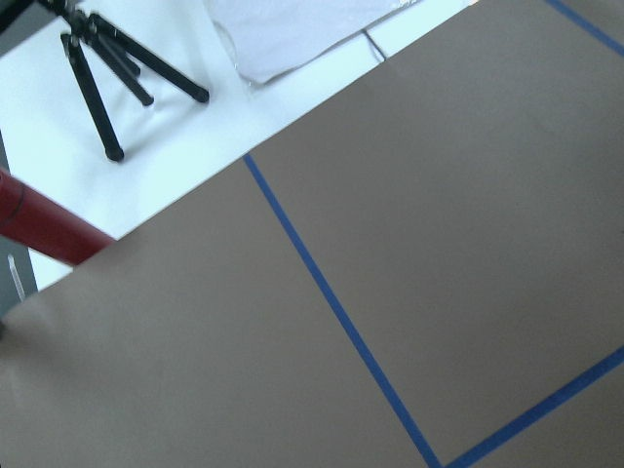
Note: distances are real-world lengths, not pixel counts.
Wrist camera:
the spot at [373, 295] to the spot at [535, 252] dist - 15.8 cm
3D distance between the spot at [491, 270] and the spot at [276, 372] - 23.2 cm
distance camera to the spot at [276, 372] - 45.0 cm
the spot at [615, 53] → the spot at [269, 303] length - 46.2 cm
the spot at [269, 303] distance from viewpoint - 48.1 cm
